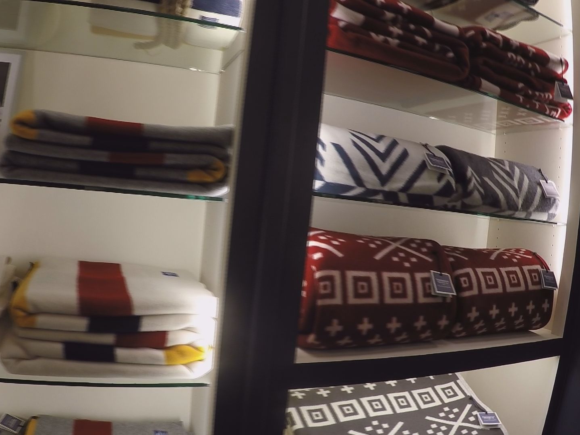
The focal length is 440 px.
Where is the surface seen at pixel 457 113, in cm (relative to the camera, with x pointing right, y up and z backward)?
(49, 30, -132)

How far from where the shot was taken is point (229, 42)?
2.81 feet

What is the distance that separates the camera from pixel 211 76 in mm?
1038

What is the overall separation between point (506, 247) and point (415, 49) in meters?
0.76

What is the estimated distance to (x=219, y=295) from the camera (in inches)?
29.8

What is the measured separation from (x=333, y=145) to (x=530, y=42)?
35.8 inches

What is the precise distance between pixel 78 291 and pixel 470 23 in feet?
4.19

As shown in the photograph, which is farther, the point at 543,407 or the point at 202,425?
the point at 543,407

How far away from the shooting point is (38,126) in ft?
2.39

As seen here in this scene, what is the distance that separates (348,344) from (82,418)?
675 millimetres

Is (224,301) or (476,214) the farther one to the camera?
(476,214)

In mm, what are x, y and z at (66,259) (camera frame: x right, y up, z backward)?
(-504, -94, -949)

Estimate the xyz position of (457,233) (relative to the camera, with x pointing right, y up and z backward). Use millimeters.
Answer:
(525, -52, -1425)

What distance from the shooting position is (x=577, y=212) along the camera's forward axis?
120 centimetres

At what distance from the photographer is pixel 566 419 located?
4.01 ft

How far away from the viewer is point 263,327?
74 cm

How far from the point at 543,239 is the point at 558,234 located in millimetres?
49

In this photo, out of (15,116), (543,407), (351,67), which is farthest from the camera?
(543,407)

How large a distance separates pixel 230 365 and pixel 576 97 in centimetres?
114

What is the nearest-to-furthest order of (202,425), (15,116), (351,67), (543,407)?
1. (15,116)
2. (202,425)
3. (351,67)
4. (543,407)

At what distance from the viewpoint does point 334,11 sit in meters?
0.91

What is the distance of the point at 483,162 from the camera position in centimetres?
115

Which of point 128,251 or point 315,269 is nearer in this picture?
point 315,269
